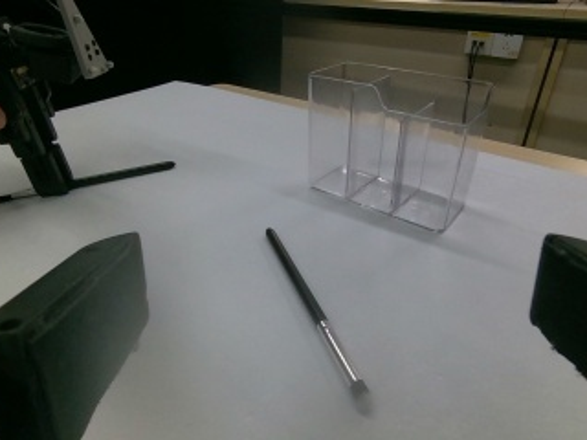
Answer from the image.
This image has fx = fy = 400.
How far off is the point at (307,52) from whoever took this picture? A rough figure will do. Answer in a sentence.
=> Its depth is about 168 cm.
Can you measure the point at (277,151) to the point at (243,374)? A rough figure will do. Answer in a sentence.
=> It's about 28 cm.
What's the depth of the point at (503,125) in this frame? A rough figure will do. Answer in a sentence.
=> That's 138 cm.
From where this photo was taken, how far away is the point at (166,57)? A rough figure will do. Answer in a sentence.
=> That's 102 cm.
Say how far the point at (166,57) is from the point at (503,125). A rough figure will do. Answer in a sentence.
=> The distance is about 112 cm.
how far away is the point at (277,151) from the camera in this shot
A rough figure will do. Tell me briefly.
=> Looks like 43 cm.
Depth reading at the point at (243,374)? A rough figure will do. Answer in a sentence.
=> The depth is 20 cm.
